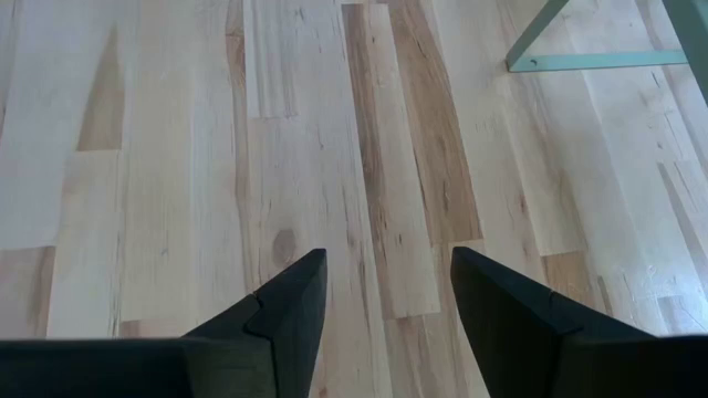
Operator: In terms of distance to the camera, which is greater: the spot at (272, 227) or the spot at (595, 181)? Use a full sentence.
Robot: Checking the spot at (272, 227) against the spot at (595, 181), the farther from the camera turns out to be the spot at (595, 181).
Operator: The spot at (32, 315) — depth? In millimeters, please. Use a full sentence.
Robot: The image puts the spot at (32, 315) at a depth of 232 mm.
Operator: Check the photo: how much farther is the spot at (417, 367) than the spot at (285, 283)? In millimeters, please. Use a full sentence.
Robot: Depth-wise, the spot at (417, 367) exceeds the spot at (285, 283) by 171 mm.
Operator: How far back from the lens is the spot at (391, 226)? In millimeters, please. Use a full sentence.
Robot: The spot at (391, 226) is at a depth of 277 mm.
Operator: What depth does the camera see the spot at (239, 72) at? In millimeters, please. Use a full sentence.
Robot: The camera sees the spot at (239, 72) at a depth of 299 mm.
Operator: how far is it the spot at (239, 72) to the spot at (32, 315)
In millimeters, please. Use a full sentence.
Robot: The real-world distance between the spot at (239, 72) and the spot at (32, 315) is approximately 226 mm.
